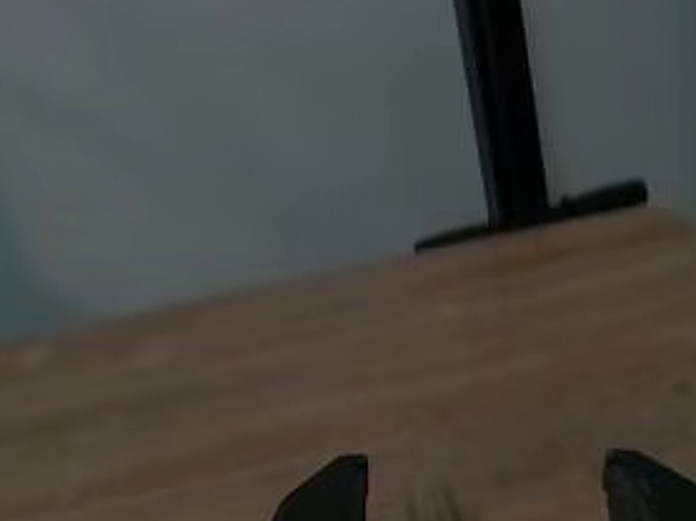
Is point (604, 204) further away from the camera than point (687, 402)?
Answer: Yep
Straight-line distance, point (351, 464) to point (406, 354)? Measure in m. Just the number.
Answer: 0.422
Can you tell how far point (406, 354) is from the camera? Measure in m. Just the number.
Answer: 0.525
Which one is less deep in the scene, point (351, 464) or point (346, 389)?
Answer: point (351, 464)
